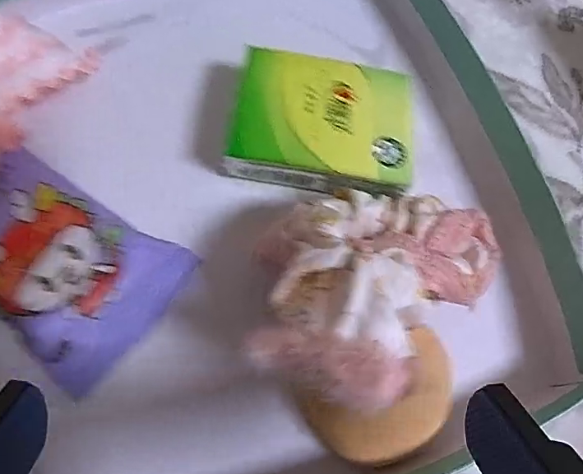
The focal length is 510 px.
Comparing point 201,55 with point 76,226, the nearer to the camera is point 76,226.
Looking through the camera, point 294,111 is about 16.8 cm away.
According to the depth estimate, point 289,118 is 16.7 cm from the camera.
